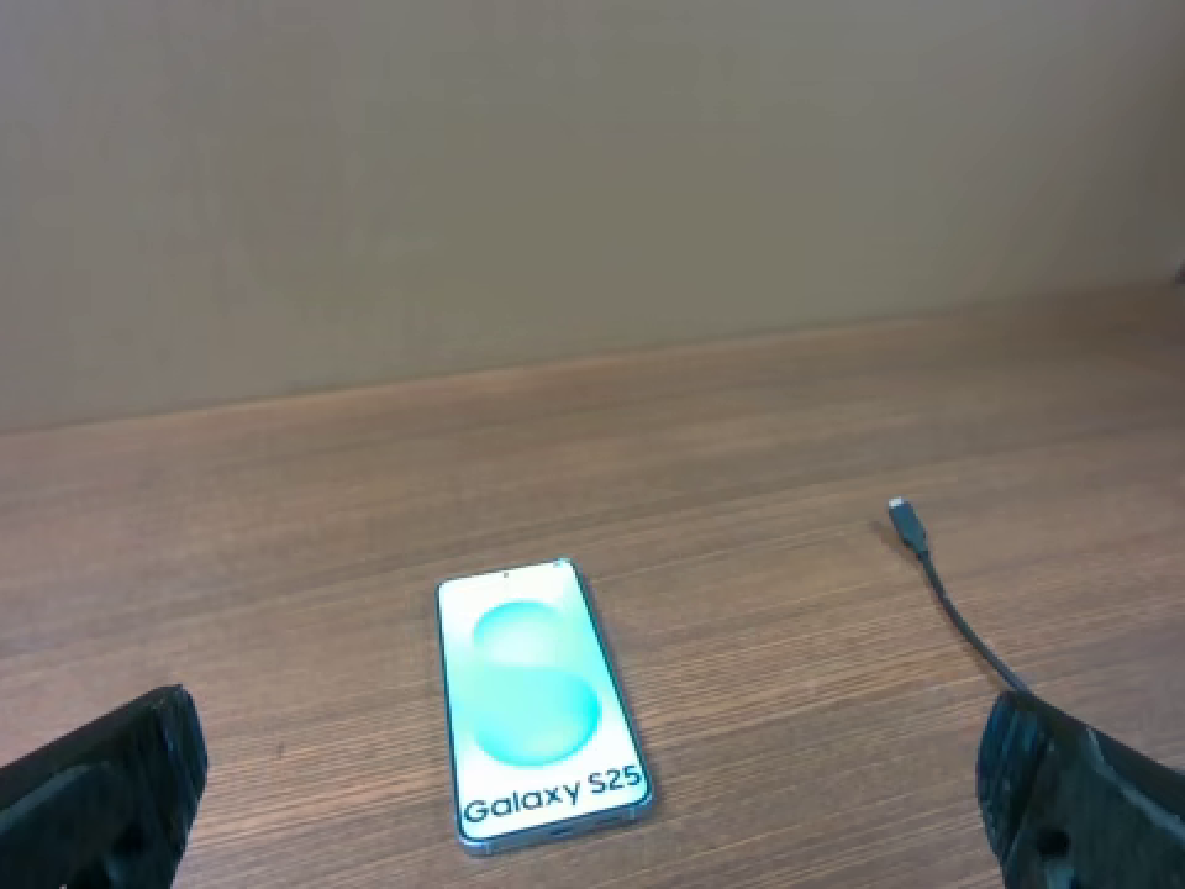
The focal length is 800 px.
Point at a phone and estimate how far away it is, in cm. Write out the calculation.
Position in the image: (544, 749)
Edge pixels: (447, 721), (616, 682)
Apparent size = √((616 − 447)² + (721 − 682)²) = 173 px
Actual size ≈ 6.9 cm
Distance from the camera = focal length × actual size / apparent size = 800 × 6.9 / 173 = 31.9 cm
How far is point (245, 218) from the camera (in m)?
0.534
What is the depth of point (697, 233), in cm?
62.6
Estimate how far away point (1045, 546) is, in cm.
41.4
